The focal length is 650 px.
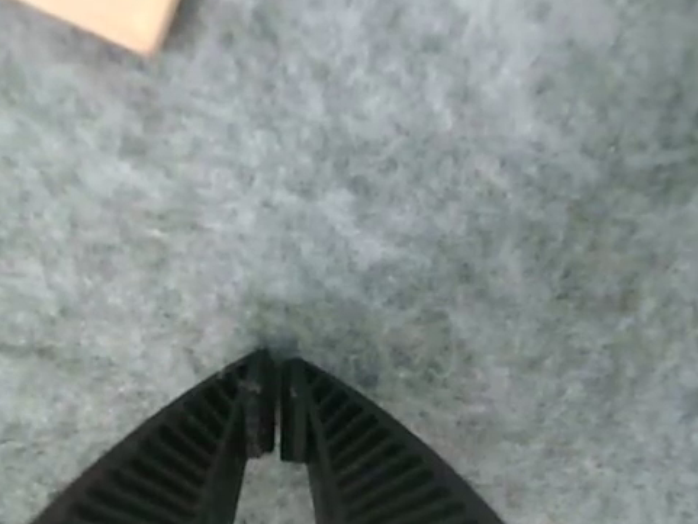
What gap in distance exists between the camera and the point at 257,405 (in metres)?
0.10

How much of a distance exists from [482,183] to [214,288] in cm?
5.0

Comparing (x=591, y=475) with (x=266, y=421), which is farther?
(x=591, y=475)

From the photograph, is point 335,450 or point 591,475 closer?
point 335,450

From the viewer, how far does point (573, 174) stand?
114 mm

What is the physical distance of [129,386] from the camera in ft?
0.38

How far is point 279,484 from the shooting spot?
0.408ft

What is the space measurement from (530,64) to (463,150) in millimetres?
17

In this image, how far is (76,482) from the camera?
88 mm

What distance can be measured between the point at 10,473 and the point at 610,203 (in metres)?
0.12

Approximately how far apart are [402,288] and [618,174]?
1.65 inches

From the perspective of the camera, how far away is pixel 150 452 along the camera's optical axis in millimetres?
95

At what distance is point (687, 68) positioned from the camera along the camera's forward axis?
112 millimetres

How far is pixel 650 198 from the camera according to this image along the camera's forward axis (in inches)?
4.59

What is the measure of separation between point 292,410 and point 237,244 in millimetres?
29

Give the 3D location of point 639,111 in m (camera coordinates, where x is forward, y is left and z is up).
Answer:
(0.113, -0.049, 0.025)

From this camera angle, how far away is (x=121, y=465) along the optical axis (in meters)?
0.09

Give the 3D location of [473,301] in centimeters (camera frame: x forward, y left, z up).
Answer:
(11.8, -2.2, -0.7)

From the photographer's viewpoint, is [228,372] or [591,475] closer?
[228,372]

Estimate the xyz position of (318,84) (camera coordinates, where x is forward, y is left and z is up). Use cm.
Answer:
(10.6, 0.5, 2.9)

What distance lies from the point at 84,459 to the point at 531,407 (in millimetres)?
84
